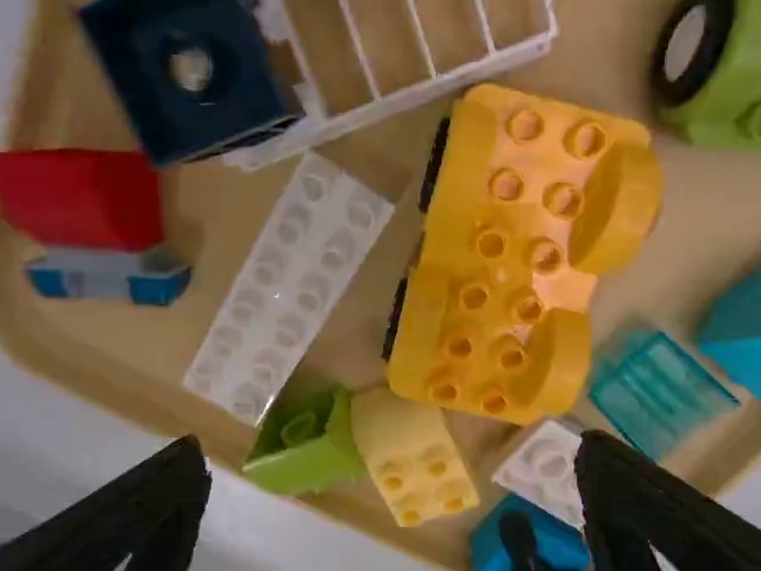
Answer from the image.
Q1. How far does the yellow car block at (494, 255) sit to either side of the jaws?
(A) right 2.7 centimetres (B) left 2.7 centimetres
A1. A

Q2. How far does the long white block at (289, 286) sit to either side of the jaws?
(A) right 3.4 centimetres (B) left 3.4 centimetres
A2. B

Q3. How far does the red block at (83, 196) sit to either side of the jaws?
(A) left 8.7 centimetres (B) right 8.7 centimetres
A3. A

Q4. How far does the small white block at (548, 471) sit to either side of the jaws?
(A) left 5.8 centimetres (B) right 5.8 centimetres
A4. B

Q5. How far does the green block at (315, 446) sit to either side of the jaws?
(A) right 2.5 centimetres (B) left 2.5 centimetres
A5. B

Q6. How far does the small yellow block at (415, 458) sit to either side of the jaws (cm)?
A6. Right 0.8 centimetres.

Q7. How much space is there between your fingertips and the dark blue block at (180, 71)?
(A) 13.5 centimetres (B) 19.9 centimetres (C) 9.2 centimetres (D) 29.3 centimetres
A7. C

Q8. What distance along the pointing axis separates the jaws from the small yellow block at (415, 458)?
(A) 5.0 centimetres (B) 1.7 centimetres (C) 3.5 centimetres (D) 2.5 centimetres
A8. A

